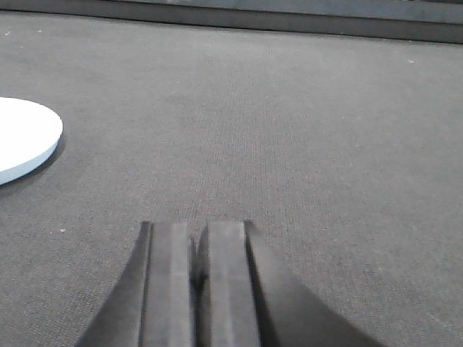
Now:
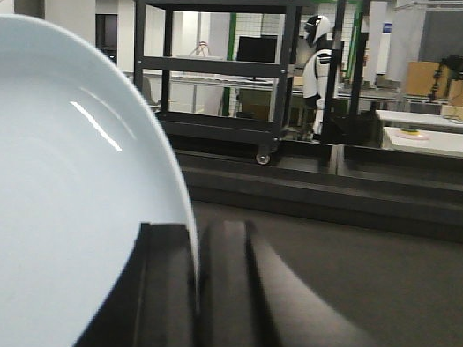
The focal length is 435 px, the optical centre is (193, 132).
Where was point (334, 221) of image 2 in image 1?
[270, 29]
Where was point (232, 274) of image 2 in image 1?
on the gripper
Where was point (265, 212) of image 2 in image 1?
[196, 26]
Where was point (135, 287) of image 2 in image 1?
on the gripper
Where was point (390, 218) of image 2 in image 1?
[326, 20]
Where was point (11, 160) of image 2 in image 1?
out of view
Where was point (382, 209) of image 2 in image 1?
[319, 10]
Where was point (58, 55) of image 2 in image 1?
out of view
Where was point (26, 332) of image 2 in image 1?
out of view
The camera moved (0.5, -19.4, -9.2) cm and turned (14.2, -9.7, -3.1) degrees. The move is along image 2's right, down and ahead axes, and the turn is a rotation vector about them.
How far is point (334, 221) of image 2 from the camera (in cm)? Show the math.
Same point in image 1: (270, 29)
Lens distortion: small
Without the rotation = (270, 29) rotated by (-14.2, 9.7, 3.1) degrees = (349, 143)
Disparity in y = 143 - 221 = -78 px
Pixels from centre = 143 - 132 = 11 px
Depth = (focal length * move down - pixels from centre * move ahead) / disparity = (435 * (-19.4) - 11 * (-9.2)) / (-78) = (-8439 - (-101.2)) / (-78) = -8337.8 / (-78) = 106.9 cm
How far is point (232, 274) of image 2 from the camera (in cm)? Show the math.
Same point in image 1: it moves with the camera, so can't triangulate
Estimated depth: about 9.1 cm
